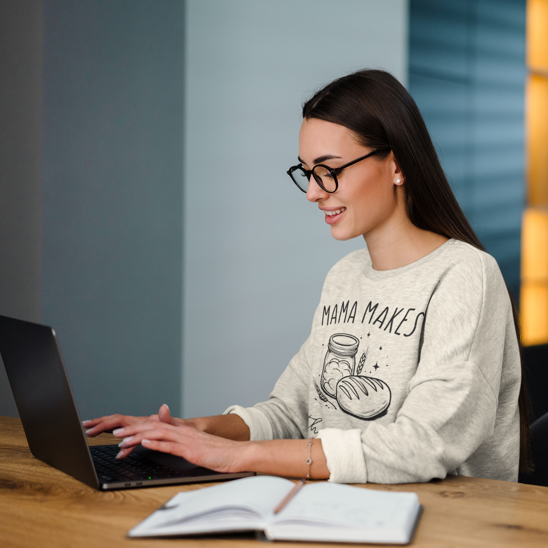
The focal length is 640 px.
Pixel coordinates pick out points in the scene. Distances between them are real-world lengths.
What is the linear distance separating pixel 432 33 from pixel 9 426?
9.54ft

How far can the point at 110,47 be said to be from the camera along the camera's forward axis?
2.11 meters

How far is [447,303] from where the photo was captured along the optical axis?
1147 millimetres

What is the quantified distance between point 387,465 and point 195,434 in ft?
0.99

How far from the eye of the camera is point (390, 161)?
4.26 ft

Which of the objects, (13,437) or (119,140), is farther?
(119,140)

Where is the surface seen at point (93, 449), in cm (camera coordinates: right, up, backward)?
(-34, -33, -119)

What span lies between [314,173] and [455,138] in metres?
2.49

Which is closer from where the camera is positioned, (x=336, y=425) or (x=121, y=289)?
(x=336, y=425)

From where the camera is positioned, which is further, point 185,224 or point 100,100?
point 185,224

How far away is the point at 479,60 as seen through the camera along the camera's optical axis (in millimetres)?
3616

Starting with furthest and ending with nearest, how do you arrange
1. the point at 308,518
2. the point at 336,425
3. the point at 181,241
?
the point at 181,241 → the point at 336,425 → the point at 308,518

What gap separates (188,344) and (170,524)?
1709 millimetres

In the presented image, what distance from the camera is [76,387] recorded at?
6.65 feet

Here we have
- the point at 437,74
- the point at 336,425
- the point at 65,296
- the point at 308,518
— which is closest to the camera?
the point at 308,518

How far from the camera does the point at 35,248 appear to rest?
6.17 feet

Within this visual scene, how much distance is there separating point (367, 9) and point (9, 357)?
2.40m

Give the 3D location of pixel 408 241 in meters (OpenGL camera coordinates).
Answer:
(0.28, 0.07, -1.32)

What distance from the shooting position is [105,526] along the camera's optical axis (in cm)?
80

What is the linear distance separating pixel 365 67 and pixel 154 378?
65.2 inches

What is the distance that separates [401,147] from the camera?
4.17 feet

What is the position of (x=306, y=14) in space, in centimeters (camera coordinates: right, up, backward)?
(14, 113, -278)

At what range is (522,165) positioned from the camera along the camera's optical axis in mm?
3865
